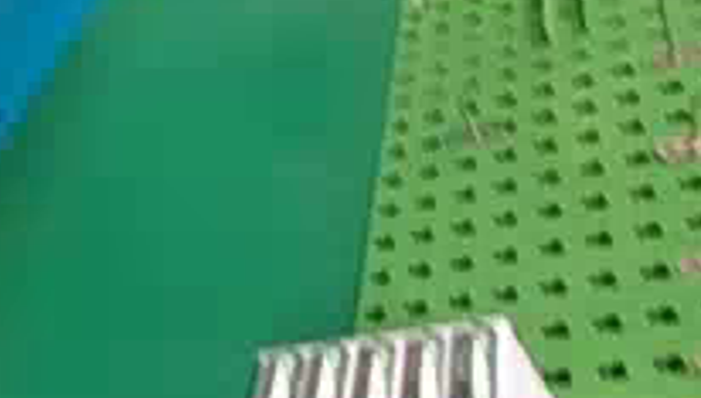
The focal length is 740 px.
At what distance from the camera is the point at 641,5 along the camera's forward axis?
0.934 metres

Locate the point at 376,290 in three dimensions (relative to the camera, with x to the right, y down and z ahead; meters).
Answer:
(0.030, 0.104, 0.828)

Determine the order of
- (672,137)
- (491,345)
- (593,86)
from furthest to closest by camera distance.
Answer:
(593,86), (672,137), (491,345)

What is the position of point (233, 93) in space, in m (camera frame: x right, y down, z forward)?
(-0.107, -0.097, 0.689)

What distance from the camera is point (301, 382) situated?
1.949 feet

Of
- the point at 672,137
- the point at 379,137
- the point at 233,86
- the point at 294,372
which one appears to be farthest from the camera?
the point at 379,137

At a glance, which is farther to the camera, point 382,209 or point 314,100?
point 382,209

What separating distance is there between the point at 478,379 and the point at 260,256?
247mm

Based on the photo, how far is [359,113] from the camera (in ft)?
3.081

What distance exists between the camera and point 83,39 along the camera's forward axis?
53.0 cm

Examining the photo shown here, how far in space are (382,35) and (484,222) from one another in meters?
0.393

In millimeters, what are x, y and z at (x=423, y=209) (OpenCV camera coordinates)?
(88, 13, 879)

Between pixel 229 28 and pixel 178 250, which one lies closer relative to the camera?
pixel 178 250

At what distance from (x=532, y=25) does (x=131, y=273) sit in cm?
69.8

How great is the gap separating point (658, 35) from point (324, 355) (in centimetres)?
59.1

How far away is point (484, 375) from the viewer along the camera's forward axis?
516 millimetres

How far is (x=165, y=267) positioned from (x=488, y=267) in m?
0.362

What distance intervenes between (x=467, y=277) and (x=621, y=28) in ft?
1.306

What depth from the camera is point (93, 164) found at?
514mm

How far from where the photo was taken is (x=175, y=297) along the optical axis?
22.01 inches

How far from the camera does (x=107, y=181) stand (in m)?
0.522

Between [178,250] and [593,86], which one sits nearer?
[178,250]

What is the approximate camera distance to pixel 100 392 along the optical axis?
1.561 feet
